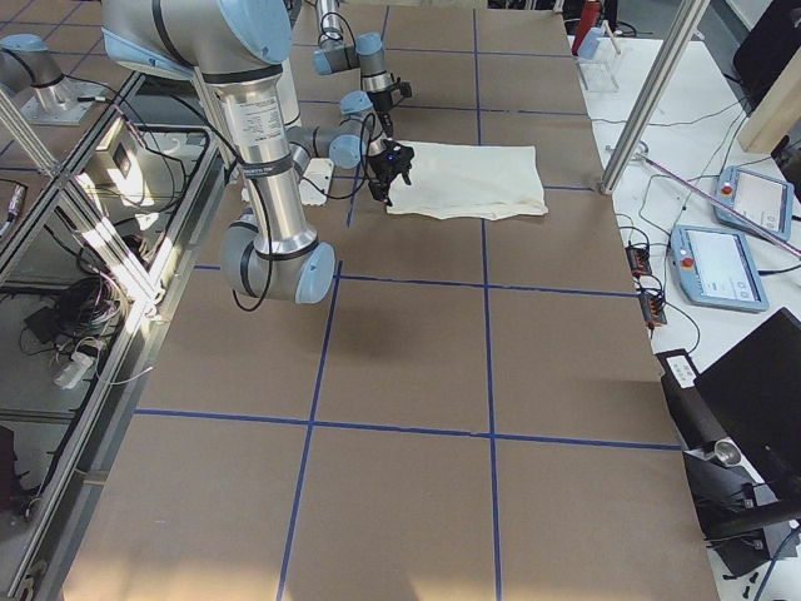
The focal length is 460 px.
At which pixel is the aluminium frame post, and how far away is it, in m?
(683, 24), 1.019 m
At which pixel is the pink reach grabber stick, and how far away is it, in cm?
(642, 155), 168.5 cm
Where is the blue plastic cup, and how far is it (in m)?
(588, 43), 1.941 m
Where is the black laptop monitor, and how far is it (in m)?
(752, 392), 0.866 m
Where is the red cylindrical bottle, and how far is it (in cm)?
(588, 19), 198.1 cm
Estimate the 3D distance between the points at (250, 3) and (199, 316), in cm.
79.7
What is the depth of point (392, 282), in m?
1.242
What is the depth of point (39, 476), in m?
1.630
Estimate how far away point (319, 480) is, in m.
0.953
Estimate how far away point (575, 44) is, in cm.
207.4
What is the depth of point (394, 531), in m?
0.897
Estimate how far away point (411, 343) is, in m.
1.134
